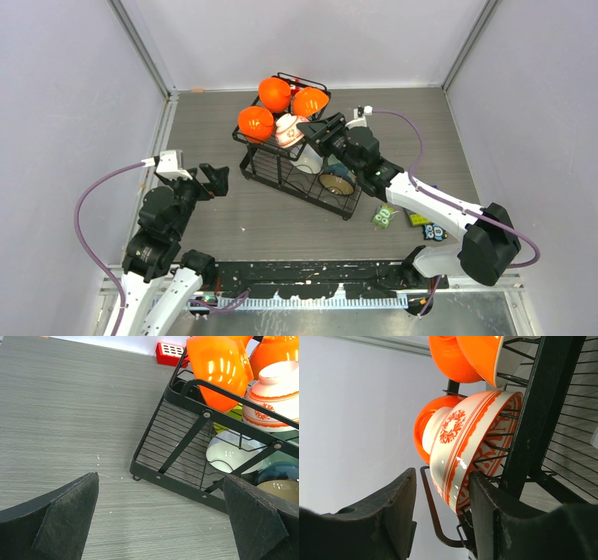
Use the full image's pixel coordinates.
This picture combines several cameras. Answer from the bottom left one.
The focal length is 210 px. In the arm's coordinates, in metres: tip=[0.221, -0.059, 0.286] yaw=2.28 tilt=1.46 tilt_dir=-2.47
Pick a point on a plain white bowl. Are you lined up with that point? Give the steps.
Plain white bowl: at (228, 455)
Spot straight below the gripper: (117, 544)
Error right in the image ≈ 0.224 m
Error up in the image ≈ 0.192 m
Image right, in the arm's axes = (cos(yaw), sin(yaw)) = (cos(2.28), sin(2.28)) = (-0.651, 0.759)
Image up, in the arm's axes = (-sin(yaw), cos(yaw)) = (-0.759, -0.651)
Move = error right × image right + error up × image up = 0.224 × (-0.651, 0.759) + 0.192 × (-0.759, -0.651) = (-0.292, 0.045) m
Goal = tip + move = (0.221, -0.059) + (-0.292, 0.045) = (-0.071, -0.014) m
Length of the move = √((-0.292)² + 0.045²) = 0.295 m
Lined up (within 0.02 m)? 0.295 ≥ 0.02, so no
